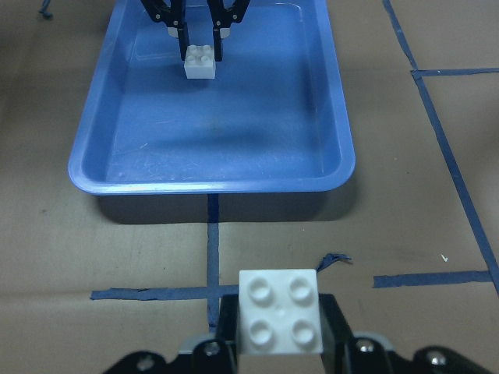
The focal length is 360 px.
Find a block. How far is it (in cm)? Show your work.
Location: (279, 317)
Endpoints: (280, 269), (280, 354)
Apparent size = 354 - 269 = 85 px
True size ~ 3.1 cm
Depth = focal length * true size / apparent size = 360 * 3.1 / 85 = 13.1 cm
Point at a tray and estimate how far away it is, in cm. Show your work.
Location: (262, 128)
Endpoints: (88, 97), (343, 97)
Apparent size = 343 - 88 = 255 px
True size ~ 26.4 cm
Depth = focal length * true size / apparent size = 360 * 26.4 / 255 = 37.3 cm
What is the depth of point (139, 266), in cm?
31.5
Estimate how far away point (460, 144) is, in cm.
37.4
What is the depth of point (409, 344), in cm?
28.0
